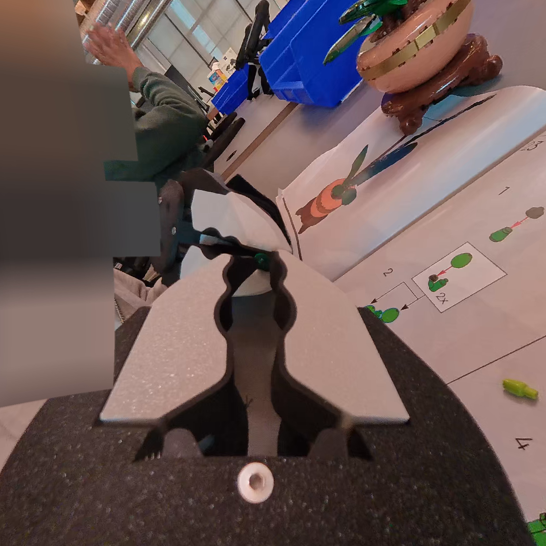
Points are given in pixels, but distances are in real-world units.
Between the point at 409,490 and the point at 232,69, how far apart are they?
4387 mm

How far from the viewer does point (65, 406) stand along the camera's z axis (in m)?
0.062

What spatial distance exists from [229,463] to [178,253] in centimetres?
18.2

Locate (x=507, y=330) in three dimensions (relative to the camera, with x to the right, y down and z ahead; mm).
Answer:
(96, 24, 126)

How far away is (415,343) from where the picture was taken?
5.83 inches

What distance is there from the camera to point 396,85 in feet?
0.789

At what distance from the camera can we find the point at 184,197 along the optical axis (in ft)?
0.697

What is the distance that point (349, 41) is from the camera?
236 millimetres

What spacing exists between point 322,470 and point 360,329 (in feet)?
0.141

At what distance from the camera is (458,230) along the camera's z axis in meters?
0.170

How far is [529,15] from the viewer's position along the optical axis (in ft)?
0.820

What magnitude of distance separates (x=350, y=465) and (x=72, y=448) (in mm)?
53

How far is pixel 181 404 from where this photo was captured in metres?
0.064

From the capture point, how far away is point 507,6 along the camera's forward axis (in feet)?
0.918

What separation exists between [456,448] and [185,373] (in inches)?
2.34

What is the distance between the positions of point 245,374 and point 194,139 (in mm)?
786

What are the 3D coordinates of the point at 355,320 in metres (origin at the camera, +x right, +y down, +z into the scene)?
(0.024, 0.014, 0.090)

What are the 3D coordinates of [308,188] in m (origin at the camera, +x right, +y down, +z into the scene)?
(0.038, -0.095, 0.336)
